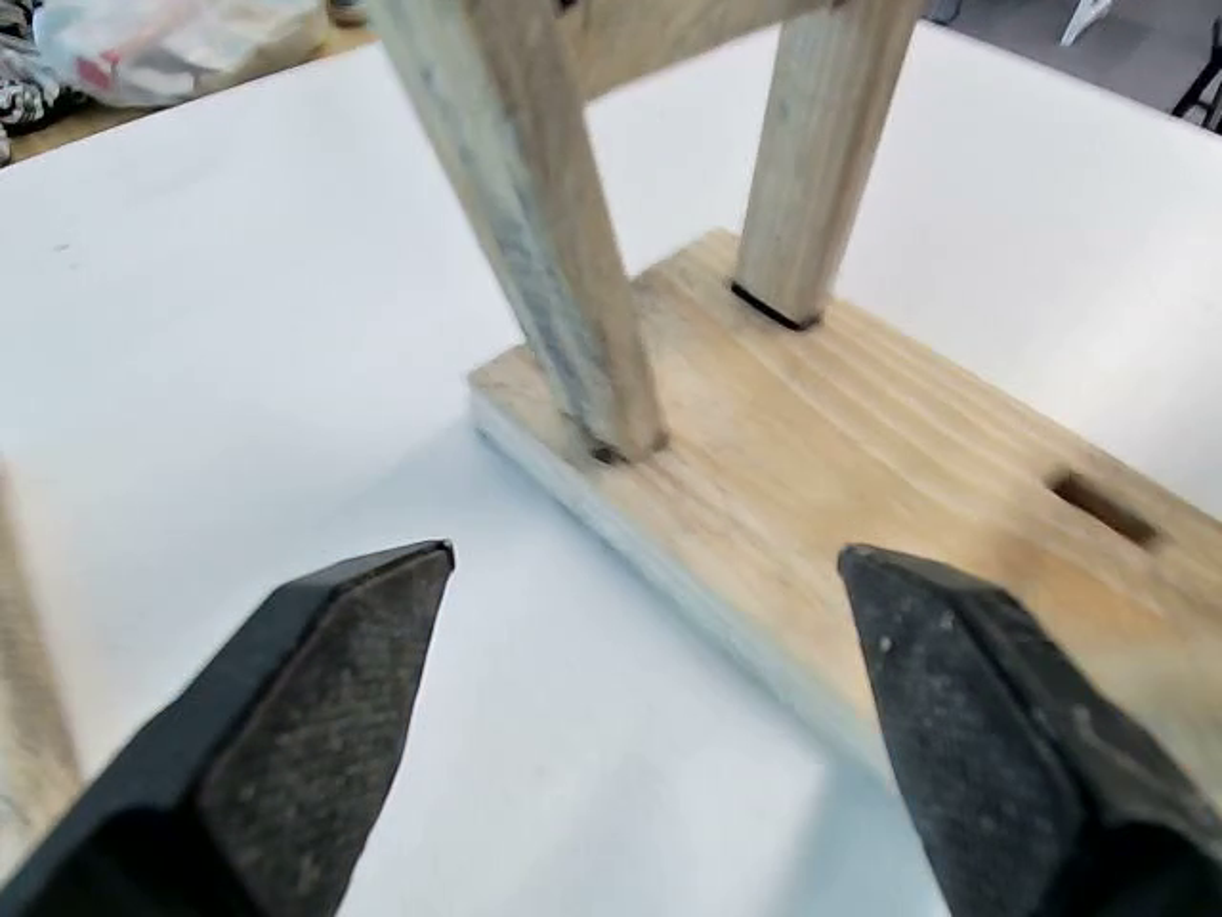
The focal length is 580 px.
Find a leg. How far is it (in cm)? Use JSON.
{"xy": [842, 52], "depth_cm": 14.9}
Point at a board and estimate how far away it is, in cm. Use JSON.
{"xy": [833, 434], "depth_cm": 19.2}
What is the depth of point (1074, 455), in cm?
19.1
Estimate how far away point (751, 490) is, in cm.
17.9
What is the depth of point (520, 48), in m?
0.084
